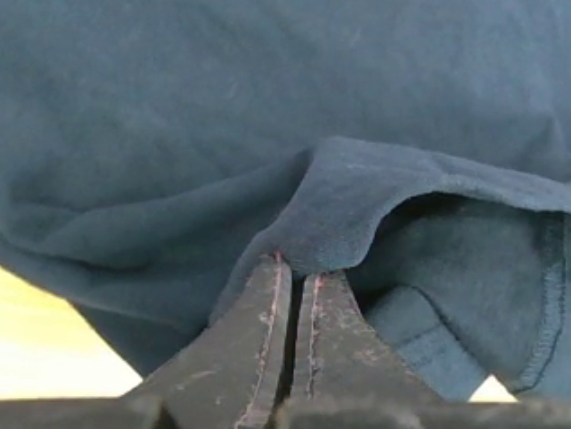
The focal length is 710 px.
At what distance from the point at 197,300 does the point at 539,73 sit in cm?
18.3

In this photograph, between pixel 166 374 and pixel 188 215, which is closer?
pixel 166 374

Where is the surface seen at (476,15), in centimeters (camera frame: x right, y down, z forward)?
(8.2, -8.5, 29.4)

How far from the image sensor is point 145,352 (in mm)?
253

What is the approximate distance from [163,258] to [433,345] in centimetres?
9.6

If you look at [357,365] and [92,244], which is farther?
[92,244]

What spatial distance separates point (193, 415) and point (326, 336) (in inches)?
1.23

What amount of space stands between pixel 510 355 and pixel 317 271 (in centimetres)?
12.3

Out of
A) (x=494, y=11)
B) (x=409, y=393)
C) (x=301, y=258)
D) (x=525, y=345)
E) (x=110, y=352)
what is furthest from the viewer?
(x=494, y=11)

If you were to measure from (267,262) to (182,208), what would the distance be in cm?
10.8

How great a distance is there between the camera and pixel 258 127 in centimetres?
26.4

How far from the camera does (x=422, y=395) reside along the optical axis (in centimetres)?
7.7

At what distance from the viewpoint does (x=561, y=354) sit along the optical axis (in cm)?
23.8

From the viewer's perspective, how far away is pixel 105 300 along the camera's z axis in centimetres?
24.4

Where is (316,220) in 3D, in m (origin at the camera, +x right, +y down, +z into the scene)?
(0.007, 0.001, 0.151)

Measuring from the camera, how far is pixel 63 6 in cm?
24.0

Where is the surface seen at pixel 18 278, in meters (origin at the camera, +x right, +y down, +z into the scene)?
(-0.091, 0.022, 0.248)

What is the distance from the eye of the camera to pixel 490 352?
8.97 inches

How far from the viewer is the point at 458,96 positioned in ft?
0.961

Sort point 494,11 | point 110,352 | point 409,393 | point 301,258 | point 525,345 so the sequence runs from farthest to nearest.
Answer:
point 494,11
point 110,352
point 525,345
point 301,258
point 409,393

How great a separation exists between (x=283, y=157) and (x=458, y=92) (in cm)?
8.5

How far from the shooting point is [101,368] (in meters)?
0.261

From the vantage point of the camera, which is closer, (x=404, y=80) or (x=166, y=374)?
(x=166, y=374)
